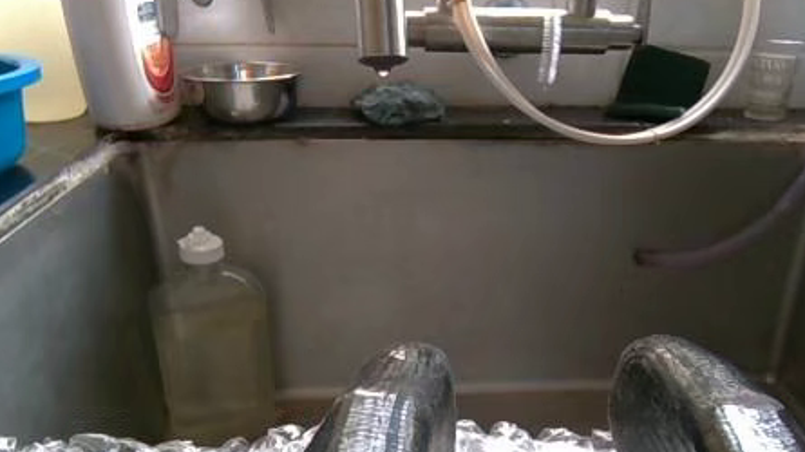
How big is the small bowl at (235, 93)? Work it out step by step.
True span ≈ 6.4 cm
Edge pixels: (203, 93), (295, 93)
Span in the image = 295 - 203 = 92 px
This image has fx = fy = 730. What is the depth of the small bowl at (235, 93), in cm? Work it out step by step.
Depth = focal length · true span / span in the image = 730 · 6.4 / 92 = 50.8 cm
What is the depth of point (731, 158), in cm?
56.3
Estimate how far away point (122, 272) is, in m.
0.473
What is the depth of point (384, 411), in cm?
7.3
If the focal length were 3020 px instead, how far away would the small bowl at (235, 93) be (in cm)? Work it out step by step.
Depth = focal length · true span / span in the image = 3020 · 6.4 / 92 = 210.1 cm
